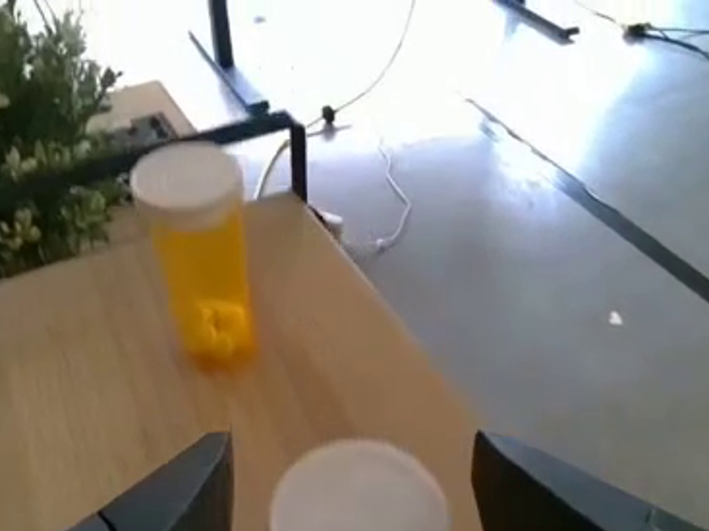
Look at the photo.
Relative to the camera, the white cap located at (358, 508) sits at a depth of nine centimetres.
